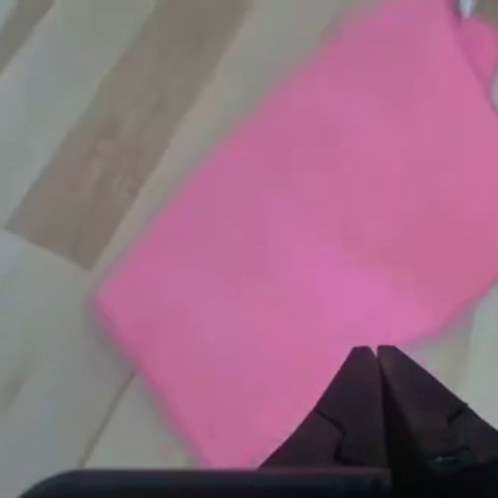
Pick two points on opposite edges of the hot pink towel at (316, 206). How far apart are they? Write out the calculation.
Real size ≈ 16.4 cm
Edge pixels: (248, 121), (421, 336)
Apparent size = sqrt((421 - 248)^2 + (336 - 121)^2) = 276 px
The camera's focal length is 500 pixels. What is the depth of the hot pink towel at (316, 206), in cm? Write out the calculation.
Distance from the camera = focal length * real size / apparent size = 500 * 16.4 / 276 = 29.7 cm
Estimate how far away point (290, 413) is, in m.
0.271
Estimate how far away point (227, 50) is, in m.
0.299
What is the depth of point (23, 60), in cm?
26.4
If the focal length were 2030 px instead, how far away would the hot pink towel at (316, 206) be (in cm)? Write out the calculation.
Distance from the camera = focal length * real size / apparent size = 2030 * 16.4 / 276 = 120.6 cm
